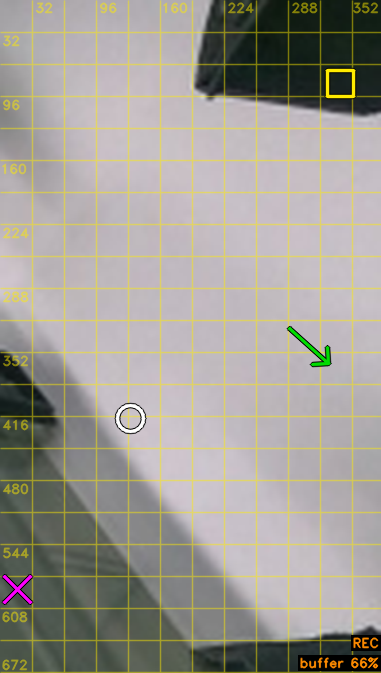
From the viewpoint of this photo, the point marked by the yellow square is 0.098m away.
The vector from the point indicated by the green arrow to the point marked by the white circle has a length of 0.051m.
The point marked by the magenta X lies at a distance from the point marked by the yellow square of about 0.093m.
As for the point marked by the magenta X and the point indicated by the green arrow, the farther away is the point indicated by the green arrow.
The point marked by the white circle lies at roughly 0.194m from the camera.
